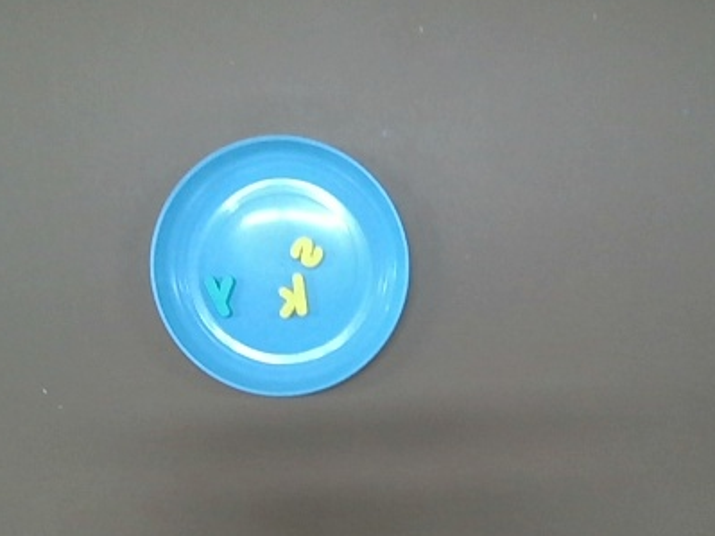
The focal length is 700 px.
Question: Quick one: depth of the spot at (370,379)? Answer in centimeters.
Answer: approx. 55.5 cm

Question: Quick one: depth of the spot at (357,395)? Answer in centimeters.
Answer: approx. 55.5 cm

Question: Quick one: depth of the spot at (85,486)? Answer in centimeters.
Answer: approx. 55.7 cm

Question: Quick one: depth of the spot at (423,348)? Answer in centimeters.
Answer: approx. 55.4 cm

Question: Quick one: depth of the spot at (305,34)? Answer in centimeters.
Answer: approx. 55.5 cm

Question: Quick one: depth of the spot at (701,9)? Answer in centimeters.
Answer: approx. 55.2 cm

